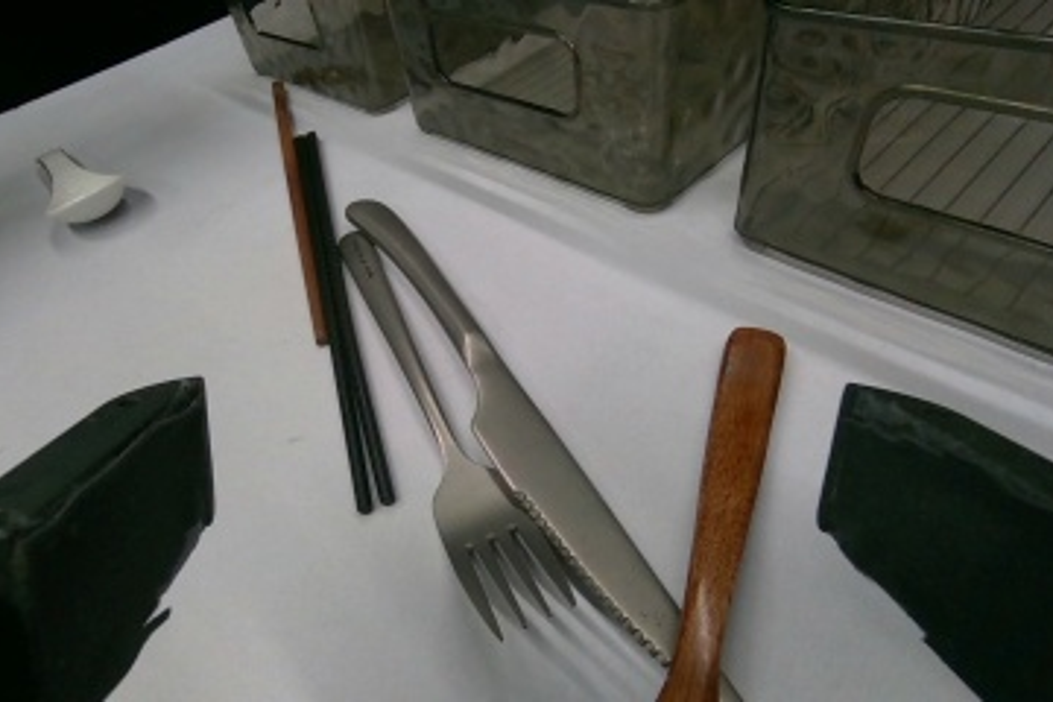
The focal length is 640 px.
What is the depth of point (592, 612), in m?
0.147
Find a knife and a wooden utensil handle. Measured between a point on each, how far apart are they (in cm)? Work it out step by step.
Knife: at (548, 481), depth ≈ 16.8 cm
Wooden utensil handle: at (750, 378), depth ≈ 17.5 cm
Gap in the image plane ≈ 6.3 cm
Depth gap = 17.5 − 16.8 = 0.7 cm
Total distance = √(gap in the image plane² + depth gap²) = √(6.3² + 0.7²) = 6.3 cm
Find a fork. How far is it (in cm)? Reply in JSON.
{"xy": [489, 533], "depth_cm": 16.3}
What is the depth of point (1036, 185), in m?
0.207
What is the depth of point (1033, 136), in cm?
22.3
